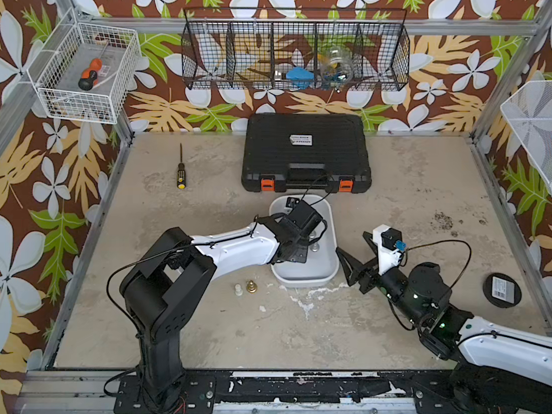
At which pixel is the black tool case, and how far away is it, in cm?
(289, 151), 110.3 cm
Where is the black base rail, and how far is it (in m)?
(430, 392), 0.726 m
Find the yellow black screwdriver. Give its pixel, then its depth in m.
(181, 170), 1.112 m
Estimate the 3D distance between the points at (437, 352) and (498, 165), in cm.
76.9
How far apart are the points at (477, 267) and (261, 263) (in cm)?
61.8
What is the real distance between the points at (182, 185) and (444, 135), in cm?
88.7
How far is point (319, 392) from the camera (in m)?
0.77
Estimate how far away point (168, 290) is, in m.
0.48
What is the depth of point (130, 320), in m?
0.52
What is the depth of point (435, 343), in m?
0.63
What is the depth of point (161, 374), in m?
0.61
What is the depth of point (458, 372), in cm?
67.3
